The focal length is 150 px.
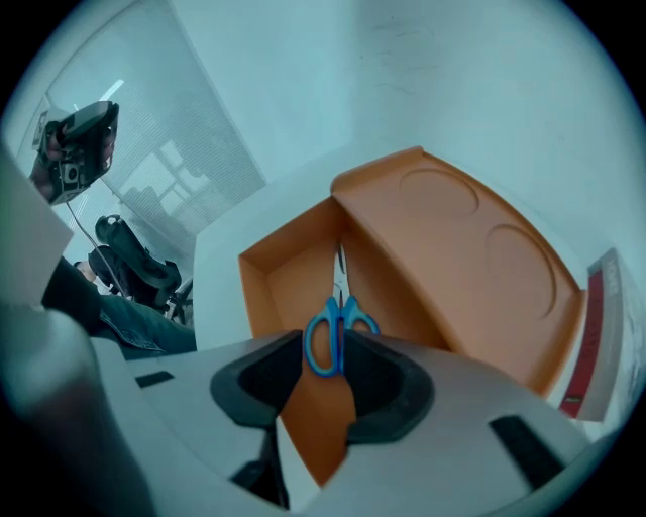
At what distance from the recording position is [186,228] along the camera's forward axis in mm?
1134

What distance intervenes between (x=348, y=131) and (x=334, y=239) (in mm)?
507

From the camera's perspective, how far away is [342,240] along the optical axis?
0.641 feet

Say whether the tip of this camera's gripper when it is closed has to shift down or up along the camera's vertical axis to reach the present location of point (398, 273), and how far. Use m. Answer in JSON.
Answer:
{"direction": "up", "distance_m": 0.041}

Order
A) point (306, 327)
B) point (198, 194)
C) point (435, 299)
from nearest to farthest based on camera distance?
point (435, 299) → point (306, 327) → point (198, 194)

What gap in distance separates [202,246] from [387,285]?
1.271 ft

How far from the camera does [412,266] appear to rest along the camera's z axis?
0.091 meters

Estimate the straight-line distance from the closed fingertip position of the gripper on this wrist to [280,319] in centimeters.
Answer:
7.5

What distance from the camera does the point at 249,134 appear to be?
864mm

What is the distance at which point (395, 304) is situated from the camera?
13.8cm

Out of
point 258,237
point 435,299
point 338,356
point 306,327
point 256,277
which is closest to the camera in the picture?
point 435,299

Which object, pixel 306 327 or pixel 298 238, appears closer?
pixel 306 327

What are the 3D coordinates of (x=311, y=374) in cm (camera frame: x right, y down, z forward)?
(-1.2, 11.5, 12.6)

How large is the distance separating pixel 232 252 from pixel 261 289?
0.451 ft

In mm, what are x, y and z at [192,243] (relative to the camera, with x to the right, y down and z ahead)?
(-1347, -123, 1275)

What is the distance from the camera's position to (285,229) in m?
0.169

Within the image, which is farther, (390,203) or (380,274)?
(380,274)

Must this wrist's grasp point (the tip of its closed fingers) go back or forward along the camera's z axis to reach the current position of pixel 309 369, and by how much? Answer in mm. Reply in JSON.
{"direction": "forward", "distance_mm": 23}

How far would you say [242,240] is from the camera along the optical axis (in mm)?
267

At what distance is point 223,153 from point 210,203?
44.5 centimetres

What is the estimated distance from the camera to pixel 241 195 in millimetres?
1225

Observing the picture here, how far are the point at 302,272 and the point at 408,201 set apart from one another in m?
0.141

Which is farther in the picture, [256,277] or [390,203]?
[256,277]

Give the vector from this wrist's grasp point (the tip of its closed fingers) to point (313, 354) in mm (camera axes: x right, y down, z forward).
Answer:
(-3, 46, 29)

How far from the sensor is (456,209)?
0.102 metres

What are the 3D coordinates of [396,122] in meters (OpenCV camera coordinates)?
(0.186, -0.341, 0.294)

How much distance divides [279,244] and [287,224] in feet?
0.094
